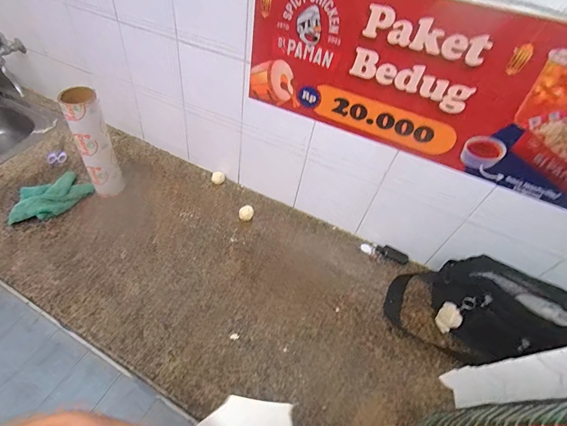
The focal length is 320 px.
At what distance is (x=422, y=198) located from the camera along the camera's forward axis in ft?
2.667

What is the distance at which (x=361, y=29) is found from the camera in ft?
2.031

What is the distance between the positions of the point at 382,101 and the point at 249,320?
1.861ft

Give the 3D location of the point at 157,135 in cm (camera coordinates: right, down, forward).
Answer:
(-48.5, -29.8, 117.1)

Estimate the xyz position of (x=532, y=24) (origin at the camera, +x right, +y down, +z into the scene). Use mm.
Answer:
(369, -283, 527)

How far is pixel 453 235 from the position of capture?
840 millimetres

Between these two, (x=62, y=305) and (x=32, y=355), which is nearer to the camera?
(x=62, y=305)

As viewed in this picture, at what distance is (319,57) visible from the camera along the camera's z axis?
680 mm

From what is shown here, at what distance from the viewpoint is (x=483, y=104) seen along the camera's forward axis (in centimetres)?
62.5

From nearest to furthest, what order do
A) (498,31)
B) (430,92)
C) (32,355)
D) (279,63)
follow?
(498,31)
(430,92)
(279,63)
(32,355)

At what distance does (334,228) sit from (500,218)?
0.392 meters

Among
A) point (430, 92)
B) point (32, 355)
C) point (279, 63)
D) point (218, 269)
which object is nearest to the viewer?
point (430, 92)

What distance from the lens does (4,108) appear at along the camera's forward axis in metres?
1.178

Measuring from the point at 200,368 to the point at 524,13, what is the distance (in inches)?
33.10

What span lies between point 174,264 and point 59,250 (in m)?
0.315

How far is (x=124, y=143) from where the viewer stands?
1.103m

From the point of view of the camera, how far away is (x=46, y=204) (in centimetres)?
84.9

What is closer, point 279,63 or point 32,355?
point 279,63

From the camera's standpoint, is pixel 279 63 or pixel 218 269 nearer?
pixel 279 63

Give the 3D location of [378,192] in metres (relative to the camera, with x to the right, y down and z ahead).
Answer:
(0.238, -0.052, 0.850)

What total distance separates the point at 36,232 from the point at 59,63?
0.805 m

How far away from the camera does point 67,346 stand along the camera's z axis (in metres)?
1.408

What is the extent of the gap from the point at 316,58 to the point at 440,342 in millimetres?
707
